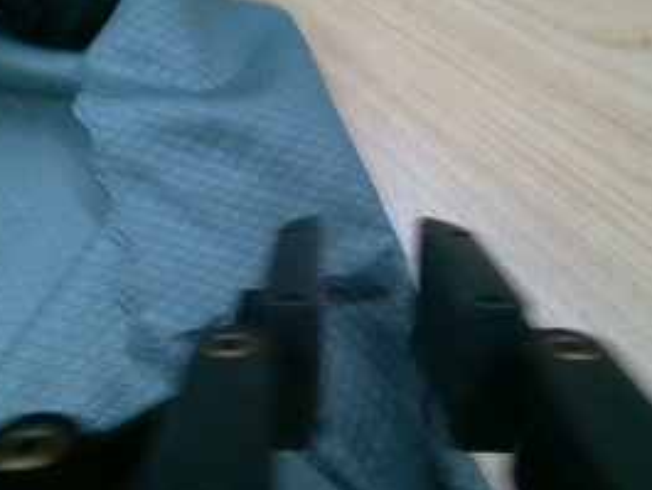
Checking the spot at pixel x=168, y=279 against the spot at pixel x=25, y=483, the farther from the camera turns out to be the spot at pixel x=168, y=279.
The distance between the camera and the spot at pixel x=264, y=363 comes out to 3 inches.
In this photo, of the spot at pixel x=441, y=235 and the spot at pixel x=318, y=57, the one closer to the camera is the spot at pixel x=441, y=235.
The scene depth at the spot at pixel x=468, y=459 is 3 inches.
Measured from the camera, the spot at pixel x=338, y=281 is 4 inches away.
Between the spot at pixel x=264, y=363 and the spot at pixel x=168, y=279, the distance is 2 inches.
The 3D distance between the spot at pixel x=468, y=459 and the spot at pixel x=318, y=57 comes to 5 inches.
